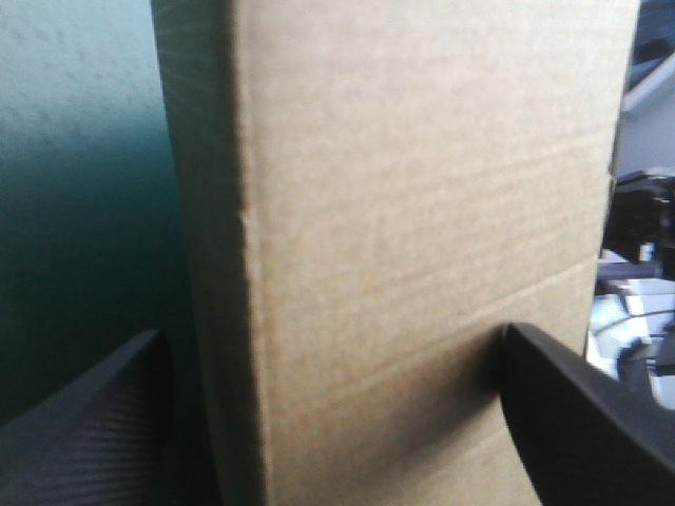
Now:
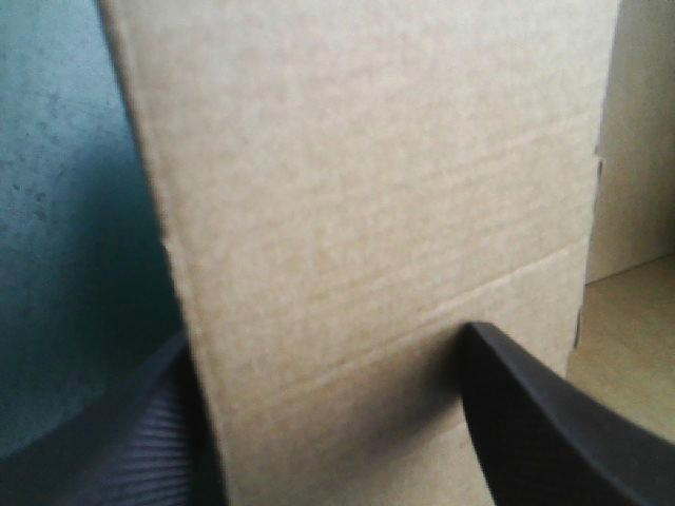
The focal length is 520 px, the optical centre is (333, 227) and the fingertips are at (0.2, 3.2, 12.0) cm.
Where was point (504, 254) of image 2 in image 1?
[533, 263]
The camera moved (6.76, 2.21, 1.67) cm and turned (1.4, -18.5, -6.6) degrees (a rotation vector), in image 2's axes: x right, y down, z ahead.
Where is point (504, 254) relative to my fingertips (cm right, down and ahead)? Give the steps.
Same point in image 1: (533, 263)
Lens distortion: small
Without the rotation = (533, 263) rotated by (-1.4, 18.5, 6.6) degrees = (755, 323)
Parallax in x = 755 - 504 = 251 px
Pixels from centre = 755 - 333 = 422 px
Depth = (focal length · move right - pixels from centre · move ahead) / parallax = (520 · 6.76 - 422 · 1.67) / 251 = (3515.2 - 704.74) / 251 = 2810.46 / 251 = 11.2 cm
Right of the camera = (x - centre x) · depth / focal length = (504 - 333) · 11.2 / 520 = 3.7 cm
Down from the camera = (y - centre y) · depth / focal length = (254 - 227) · 11.2 / 520 = 0.6 cm
From the fingertips = (right, down, depth) - fingertips = (3.7, 0.6, 11.2) - (0.2, 3.2, 12.0) = (3.5, -2.6, -0.8) cm
Would the fingertips close on that exact spot? no
